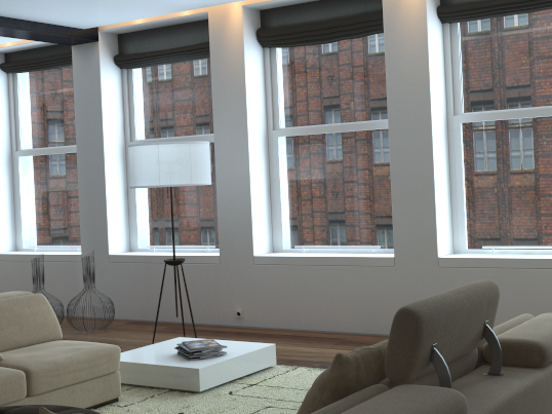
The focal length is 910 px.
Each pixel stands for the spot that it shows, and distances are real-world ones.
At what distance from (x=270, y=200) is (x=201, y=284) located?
1.05m

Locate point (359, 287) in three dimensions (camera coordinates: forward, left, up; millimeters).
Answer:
(7886, -724, -691)

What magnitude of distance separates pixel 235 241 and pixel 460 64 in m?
2.64

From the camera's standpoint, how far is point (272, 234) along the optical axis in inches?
345

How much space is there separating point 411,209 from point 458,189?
456mm

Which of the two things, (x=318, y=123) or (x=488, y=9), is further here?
(x=318, y=123)

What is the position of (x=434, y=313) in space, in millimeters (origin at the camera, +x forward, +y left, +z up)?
(3074, -534, -359)

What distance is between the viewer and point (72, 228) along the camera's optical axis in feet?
33.6

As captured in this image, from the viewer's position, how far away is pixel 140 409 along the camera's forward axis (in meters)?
5.60

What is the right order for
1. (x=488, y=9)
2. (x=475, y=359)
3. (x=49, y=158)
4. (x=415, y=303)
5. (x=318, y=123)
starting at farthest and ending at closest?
(x=49, y=158), (x=318, y=123), (x=488, y=9), (x=475, y=359), (x=415, y=303)

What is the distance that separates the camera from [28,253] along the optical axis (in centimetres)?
1030

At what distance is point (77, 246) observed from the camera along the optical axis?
10137mm

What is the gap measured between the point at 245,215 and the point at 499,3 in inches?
117

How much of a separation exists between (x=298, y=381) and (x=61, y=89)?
18.0 ft

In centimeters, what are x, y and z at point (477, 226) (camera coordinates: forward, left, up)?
(762, -169, -16)

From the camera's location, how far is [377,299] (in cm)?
780

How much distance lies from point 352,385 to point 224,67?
5.93 m

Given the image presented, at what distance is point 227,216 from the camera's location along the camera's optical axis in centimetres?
863

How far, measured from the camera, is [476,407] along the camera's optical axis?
3.06m

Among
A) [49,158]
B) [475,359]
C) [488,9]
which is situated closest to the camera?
[475,359]

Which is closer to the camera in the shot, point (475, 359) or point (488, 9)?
point (475, 359)

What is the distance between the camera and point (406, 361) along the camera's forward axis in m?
3.01

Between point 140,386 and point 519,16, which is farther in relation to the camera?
point 519,16
